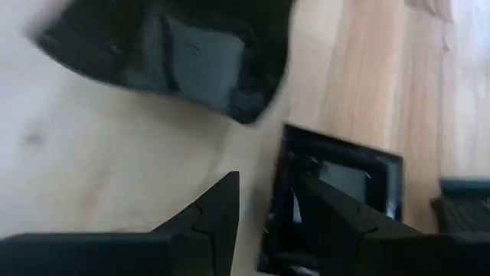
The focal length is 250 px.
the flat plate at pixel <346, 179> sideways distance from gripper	right by 3.7 cm
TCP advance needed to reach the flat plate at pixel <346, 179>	0.7 cm
